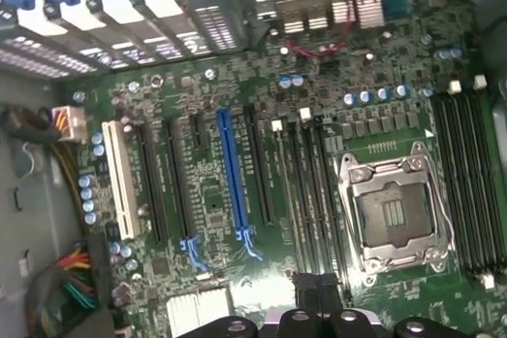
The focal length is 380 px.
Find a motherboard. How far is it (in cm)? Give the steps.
Pixel: (241, 173)
Edge pixels: (103, 236), (499, 166)
Apparent size = sqrt((499 - 103)**2 + (236 - 166)**2) = 402 px
Real size ~ 31.6 cm
Depth = focal length * real size / apparent size = 380 * 31.6 / 402 = 29.9 cm
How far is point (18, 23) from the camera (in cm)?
18.6
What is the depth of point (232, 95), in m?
0.298
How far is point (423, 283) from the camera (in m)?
0.301
